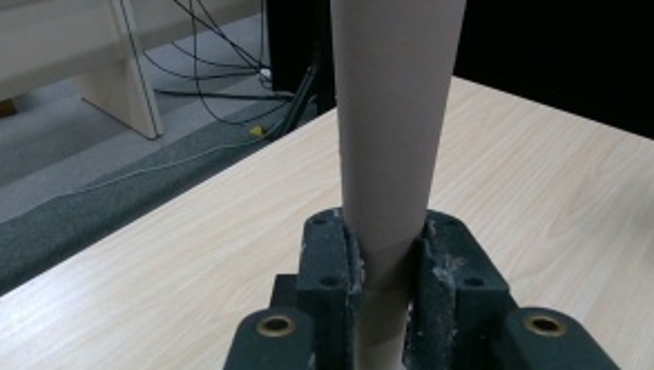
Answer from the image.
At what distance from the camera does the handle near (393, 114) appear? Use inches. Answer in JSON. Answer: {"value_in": 2.9}
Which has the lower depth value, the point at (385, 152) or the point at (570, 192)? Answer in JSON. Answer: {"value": "point at (385, 152)"}
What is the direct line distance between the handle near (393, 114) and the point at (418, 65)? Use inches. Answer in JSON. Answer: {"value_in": 0.3}
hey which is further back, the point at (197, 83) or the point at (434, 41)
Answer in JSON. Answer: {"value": "point at (197, 83)"}
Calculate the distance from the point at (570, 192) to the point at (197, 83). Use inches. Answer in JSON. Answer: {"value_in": 62.7}
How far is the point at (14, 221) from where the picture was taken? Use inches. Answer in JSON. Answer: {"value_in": 51.7}
